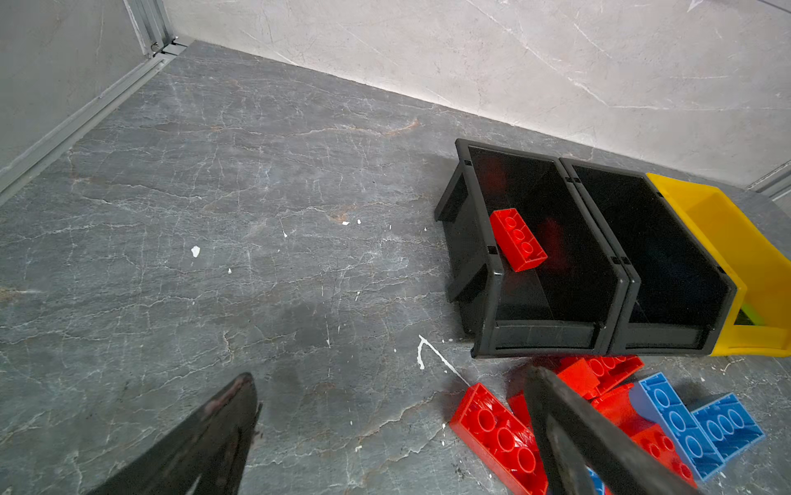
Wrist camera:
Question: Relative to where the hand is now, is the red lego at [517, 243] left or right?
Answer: right

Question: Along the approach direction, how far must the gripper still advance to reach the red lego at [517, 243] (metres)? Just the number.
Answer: 0.187

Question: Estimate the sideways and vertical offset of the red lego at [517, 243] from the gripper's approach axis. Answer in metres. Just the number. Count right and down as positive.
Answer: (0.128, 0.045)

